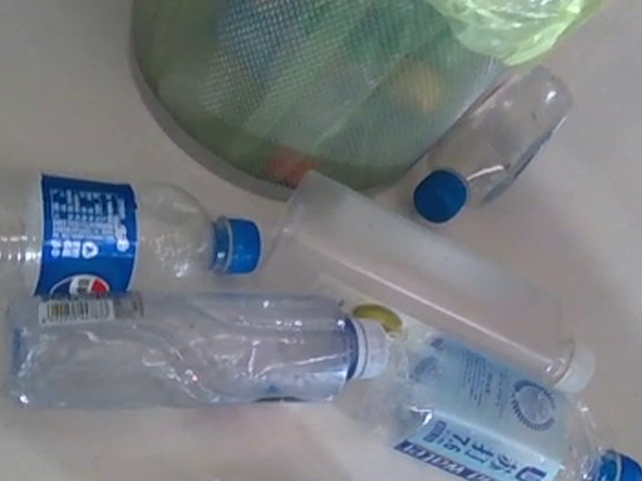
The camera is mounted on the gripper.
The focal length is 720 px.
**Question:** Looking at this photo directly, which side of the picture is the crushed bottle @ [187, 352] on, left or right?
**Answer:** Left

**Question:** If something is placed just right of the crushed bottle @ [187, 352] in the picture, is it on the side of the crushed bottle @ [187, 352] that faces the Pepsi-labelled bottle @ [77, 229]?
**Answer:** No

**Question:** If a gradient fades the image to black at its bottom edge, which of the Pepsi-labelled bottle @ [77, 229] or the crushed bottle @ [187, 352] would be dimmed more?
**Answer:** The crushed bottle

